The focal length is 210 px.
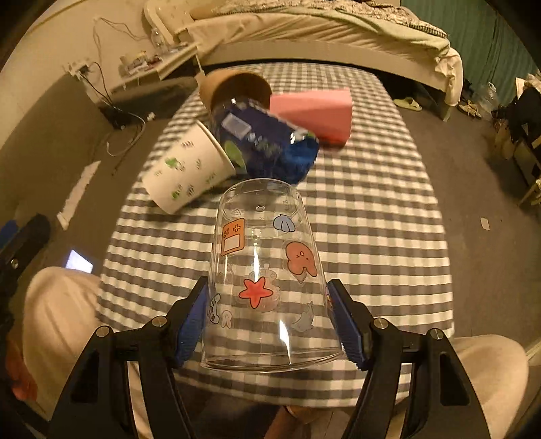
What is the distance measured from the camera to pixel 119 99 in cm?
60.0

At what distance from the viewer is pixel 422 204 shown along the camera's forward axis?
7.47 inches

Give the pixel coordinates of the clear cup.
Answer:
[267, 277]

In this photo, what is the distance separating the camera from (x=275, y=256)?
95 millimetres

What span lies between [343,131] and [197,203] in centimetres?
18.2

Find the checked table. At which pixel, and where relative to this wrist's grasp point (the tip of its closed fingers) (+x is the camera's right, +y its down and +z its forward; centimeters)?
(371,220), offset (9.9, -4.4, 5.9)

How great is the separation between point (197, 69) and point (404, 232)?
4.794 feet

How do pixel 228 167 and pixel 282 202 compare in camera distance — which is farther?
pixel 228 167

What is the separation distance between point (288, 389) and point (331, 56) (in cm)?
145.2

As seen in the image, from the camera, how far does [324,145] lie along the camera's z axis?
23.7 cm

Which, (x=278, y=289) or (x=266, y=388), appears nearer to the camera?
(x=278, y=289)

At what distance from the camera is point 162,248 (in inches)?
7.73

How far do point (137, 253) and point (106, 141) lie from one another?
88.6cm

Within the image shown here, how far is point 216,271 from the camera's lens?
0.10 m

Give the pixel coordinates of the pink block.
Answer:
(314, 115)

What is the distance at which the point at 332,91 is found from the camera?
0.20m

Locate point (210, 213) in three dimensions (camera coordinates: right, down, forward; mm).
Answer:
(-62, -14, 209)

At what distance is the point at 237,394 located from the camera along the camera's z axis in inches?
5.12

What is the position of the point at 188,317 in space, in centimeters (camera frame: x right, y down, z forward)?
(-3.4, 3.8, 7.6)

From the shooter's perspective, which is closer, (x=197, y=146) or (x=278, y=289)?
(x=278, y=289)

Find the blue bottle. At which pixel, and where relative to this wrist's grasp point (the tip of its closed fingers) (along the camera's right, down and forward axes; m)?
(267,142), offset (-0.003, -0.107, 0.034)
